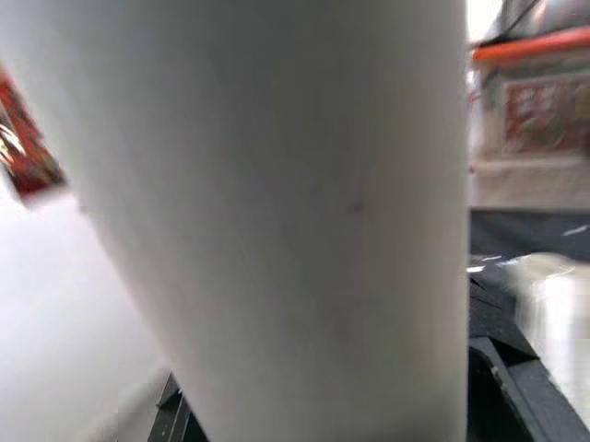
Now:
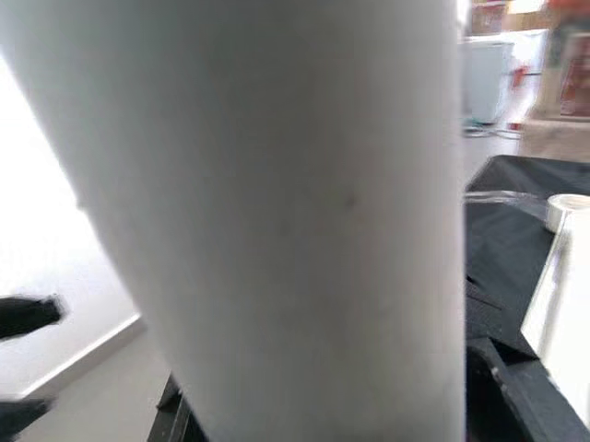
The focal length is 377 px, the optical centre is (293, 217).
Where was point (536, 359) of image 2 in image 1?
on the gripper
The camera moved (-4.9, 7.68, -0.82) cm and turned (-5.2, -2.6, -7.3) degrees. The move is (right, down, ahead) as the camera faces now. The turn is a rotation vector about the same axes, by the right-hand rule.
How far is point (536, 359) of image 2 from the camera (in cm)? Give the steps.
In image 1: it moves with the camera, so can't triangulate
Depth by eye ~ 6.6 cm
